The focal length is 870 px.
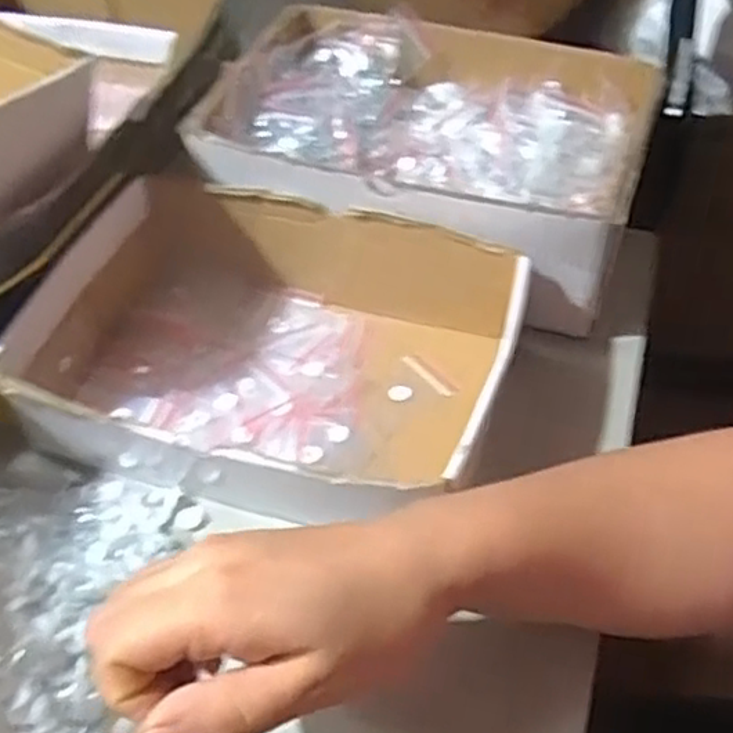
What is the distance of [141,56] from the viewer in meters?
0.624

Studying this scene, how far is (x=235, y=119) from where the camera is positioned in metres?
0.534

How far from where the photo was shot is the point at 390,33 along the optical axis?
0.591 metres

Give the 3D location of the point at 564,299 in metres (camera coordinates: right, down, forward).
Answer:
(0.113, -0.038, 0.496)

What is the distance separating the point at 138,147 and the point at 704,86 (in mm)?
380

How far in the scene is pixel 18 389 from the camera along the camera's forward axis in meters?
0.417

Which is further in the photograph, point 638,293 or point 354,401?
point 638,293

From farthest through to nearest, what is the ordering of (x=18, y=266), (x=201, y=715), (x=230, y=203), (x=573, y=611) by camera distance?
(x=230, y=203) → (x=18, y=266) → (x=573, y=611) → (x=201, y=715)

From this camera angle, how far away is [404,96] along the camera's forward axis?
595mm

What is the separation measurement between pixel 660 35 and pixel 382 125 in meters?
0.214

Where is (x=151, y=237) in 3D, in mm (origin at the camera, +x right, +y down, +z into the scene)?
(-125, -75, 521)

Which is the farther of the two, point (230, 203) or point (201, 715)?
point (230, 203)

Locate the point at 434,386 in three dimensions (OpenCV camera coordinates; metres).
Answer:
(0.039, 0.012, 0.495)

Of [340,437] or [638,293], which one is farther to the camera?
[638,293]

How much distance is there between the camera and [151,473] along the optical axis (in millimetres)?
457

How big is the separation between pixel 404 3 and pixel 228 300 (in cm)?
28.8

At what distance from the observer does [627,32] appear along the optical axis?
65.8cm

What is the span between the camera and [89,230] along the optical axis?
1.667 feet

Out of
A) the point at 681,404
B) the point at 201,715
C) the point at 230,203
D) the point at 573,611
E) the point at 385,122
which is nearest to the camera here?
the point at 201,715

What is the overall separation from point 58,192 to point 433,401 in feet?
0.756

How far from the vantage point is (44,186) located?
1.553 ft

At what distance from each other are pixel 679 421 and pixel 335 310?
16.17 inches

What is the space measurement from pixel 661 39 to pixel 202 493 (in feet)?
1.469
